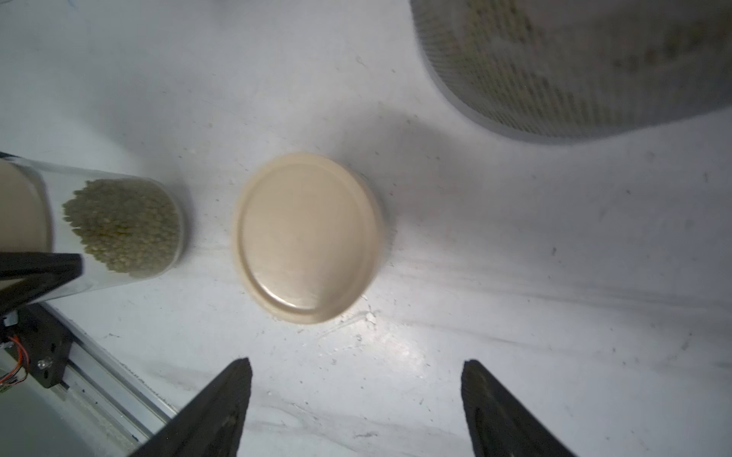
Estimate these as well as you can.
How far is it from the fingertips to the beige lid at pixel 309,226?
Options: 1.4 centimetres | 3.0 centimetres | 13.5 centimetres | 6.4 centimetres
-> 6.4 centimetres
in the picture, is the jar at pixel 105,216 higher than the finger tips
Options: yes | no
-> yes
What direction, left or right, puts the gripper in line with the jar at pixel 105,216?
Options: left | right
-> left
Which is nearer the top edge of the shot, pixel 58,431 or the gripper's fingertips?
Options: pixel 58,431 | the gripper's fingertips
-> the gripper's fingertips
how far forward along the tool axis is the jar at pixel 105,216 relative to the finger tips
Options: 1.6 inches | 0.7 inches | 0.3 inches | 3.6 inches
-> 3.6 inches
